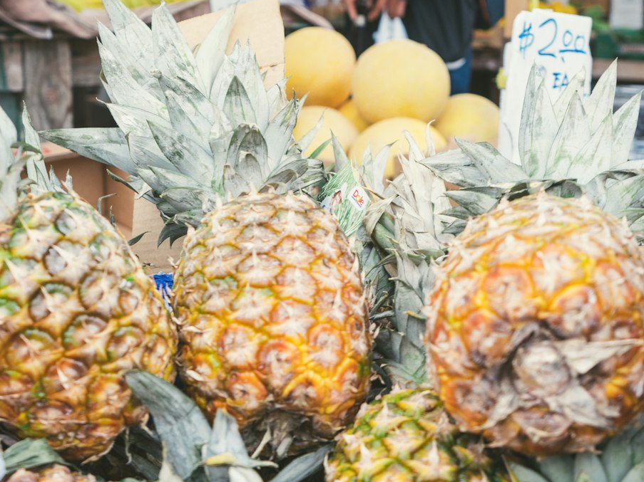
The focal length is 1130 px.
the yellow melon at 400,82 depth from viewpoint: 183.6 centimeters
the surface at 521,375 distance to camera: 107.2 centimeters
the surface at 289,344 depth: 116.9 centimeters
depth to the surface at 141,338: 116.3 centimeters
